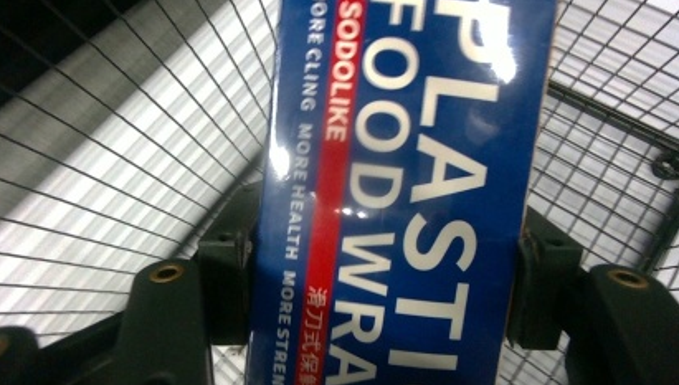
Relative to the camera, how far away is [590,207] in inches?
7.51

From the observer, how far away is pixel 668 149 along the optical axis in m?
0.195

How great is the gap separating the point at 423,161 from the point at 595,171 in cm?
18.3

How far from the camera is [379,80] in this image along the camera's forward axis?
62 mm

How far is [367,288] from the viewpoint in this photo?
0.211 feet

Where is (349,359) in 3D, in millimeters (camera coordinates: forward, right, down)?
(65, 2, 30)

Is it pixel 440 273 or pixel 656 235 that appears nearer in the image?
pixel 440 273

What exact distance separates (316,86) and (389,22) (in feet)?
0.055

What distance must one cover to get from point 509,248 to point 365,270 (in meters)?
0.026

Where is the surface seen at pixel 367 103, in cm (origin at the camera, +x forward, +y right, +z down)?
(6.2, 0.5, -1.5)

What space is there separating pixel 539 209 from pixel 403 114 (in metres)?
0.164

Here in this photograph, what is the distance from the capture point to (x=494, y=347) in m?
0.065

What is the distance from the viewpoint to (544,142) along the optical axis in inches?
8.04

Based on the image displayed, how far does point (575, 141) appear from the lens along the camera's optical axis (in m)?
0.203

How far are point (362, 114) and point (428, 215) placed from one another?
0.070 feet

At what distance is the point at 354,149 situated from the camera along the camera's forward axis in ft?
0.206

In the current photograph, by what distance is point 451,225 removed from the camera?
0.210ft

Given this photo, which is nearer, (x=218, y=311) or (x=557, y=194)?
(x=218, y=311)

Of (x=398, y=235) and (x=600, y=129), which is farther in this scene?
(x=600, y=129)

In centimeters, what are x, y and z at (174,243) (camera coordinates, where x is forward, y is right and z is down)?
(21.0, -9.8, 3.0)
